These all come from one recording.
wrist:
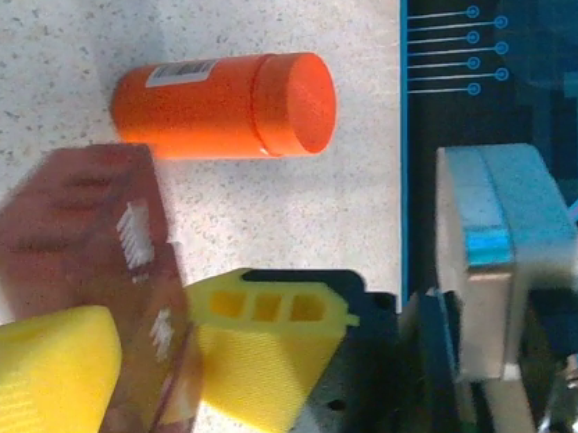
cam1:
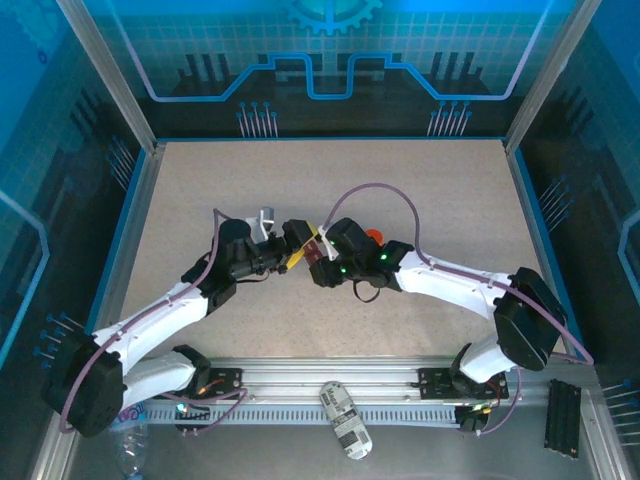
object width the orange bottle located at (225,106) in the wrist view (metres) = 0.050
